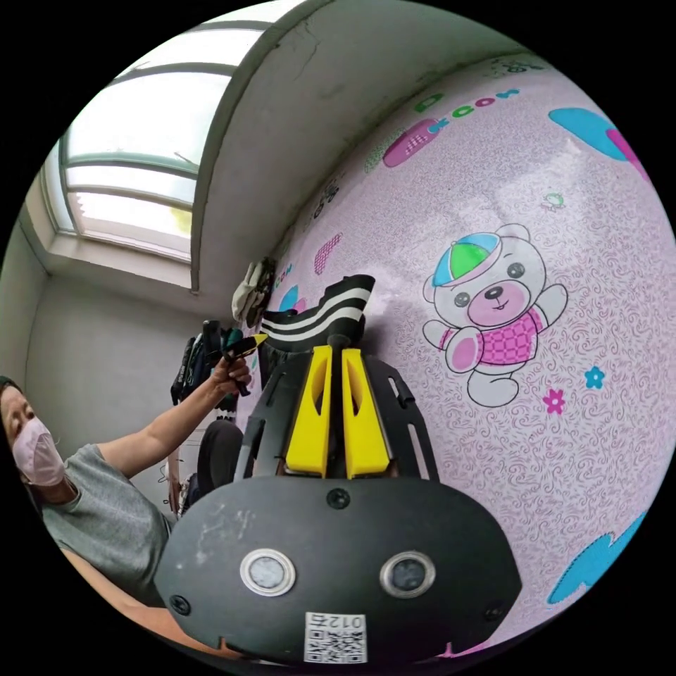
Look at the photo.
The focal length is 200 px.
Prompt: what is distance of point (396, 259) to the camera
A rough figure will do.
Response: 24 centimetres

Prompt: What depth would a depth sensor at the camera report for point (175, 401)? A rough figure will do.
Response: 79 centimetres

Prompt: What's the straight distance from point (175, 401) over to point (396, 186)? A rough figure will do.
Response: 122 centimetres

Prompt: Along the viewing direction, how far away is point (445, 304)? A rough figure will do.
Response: 17 centimetres

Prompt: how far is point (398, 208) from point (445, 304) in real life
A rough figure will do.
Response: 19 centimetres

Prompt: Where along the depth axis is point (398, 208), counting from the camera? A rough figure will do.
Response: 25 centimetres

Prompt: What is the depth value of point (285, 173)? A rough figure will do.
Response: 59 centimetres

